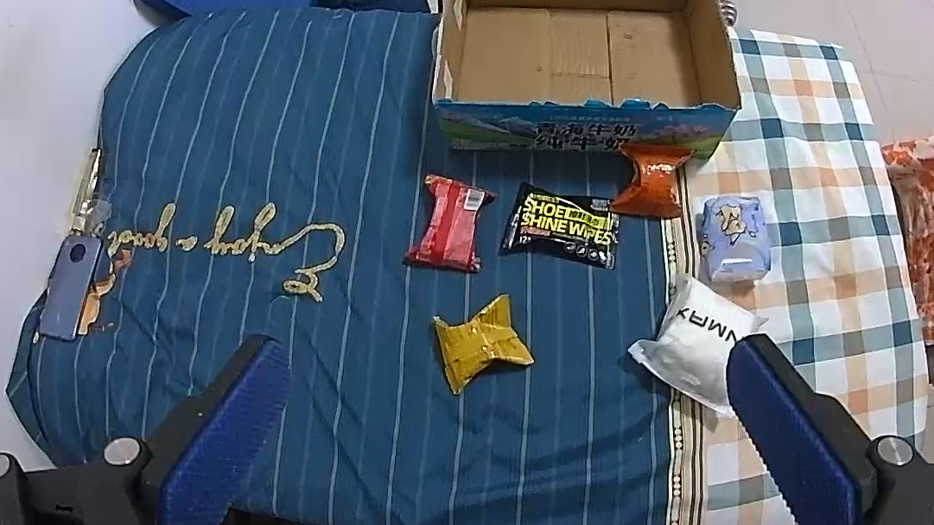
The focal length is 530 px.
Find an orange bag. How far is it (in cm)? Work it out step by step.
Pixel: (650, 196)
Edges: (644, 216), (655, 145)
Apparent size = √((655 - 644)² + (216 - 145)²) = 72 px
Real size ≈ 8.0 cm
Distance = focal length · real size / apparent size = 530 · 8.0 / 72 = 58.9 cm
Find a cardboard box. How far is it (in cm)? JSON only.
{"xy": [558, 47], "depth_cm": 68.2}
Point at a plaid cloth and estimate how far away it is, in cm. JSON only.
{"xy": [837, 305], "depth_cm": 52.0}
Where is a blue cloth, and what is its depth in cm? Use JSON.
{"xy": [304, 118], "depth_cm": 63.8}
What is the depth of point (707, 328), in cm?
47.5
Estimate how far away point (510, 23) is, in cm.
70.2
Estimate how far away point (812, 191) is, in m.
0.58
